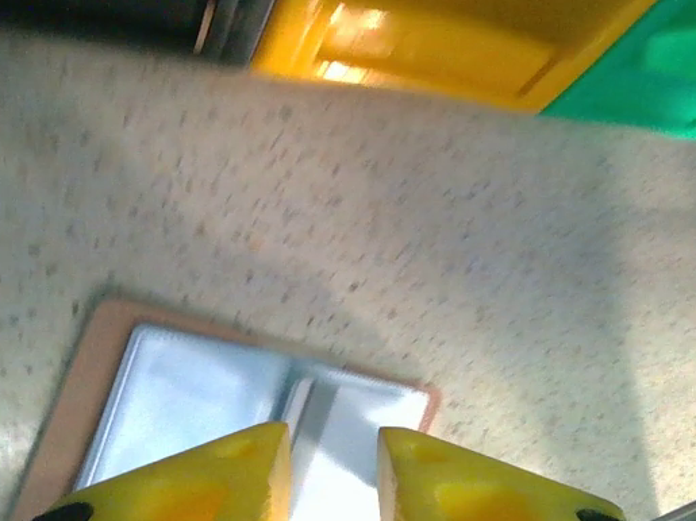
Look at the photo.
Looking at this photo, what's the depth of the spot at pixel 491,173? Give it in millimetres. ~245 mm.
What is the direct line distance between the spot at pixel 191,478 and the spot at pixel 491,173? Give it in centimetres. ~20.8 cm.
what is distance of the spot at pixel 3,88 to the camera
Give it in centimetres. ~14.3 cm.
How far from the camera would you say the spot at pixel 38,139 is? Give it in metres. ~0.150 m.
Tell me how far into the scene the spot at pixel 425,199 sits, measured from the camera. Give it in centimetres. ~22.8 cm.
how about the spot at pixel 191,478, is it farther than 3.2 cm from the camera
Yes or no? Yes.
